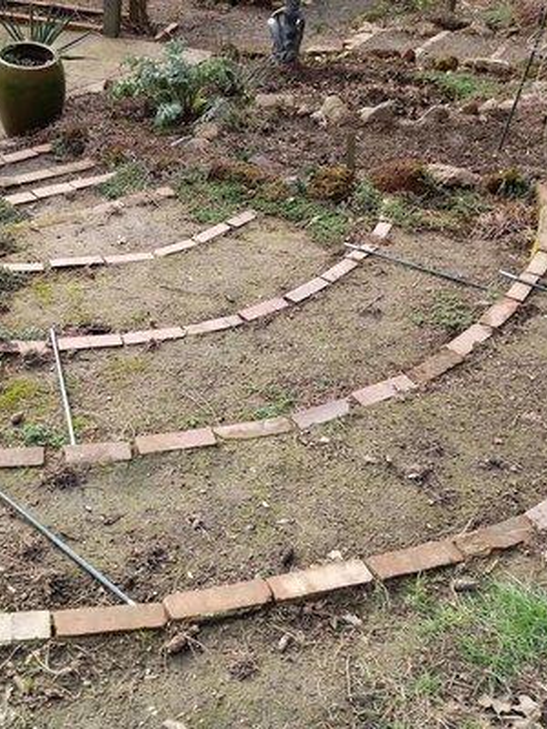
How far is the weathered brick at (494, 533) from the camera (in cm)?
265.2
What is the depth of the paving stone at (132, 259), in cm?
428.9
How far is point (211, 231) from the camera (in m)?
4.508
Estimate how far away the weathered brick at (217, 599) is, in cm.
244.9
